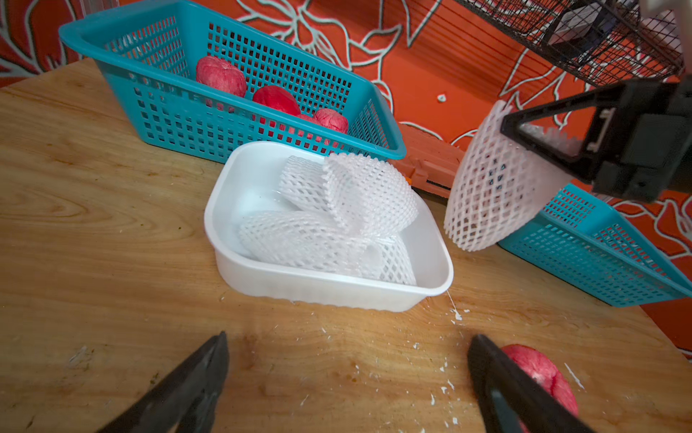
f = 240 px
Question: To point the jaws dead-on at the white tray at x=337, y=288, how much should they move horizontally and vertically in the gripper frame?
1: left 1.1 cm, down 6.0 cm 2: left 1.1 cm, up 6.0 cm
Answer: 1

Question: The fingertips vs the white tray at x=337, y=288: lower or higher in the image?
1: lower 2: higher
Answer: 1

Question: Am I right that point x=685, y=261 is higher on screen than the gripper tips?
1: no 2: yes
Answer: 2

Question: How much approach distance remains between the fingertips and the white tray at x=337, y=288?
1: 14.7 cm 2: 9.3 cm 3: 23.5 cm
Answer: 2

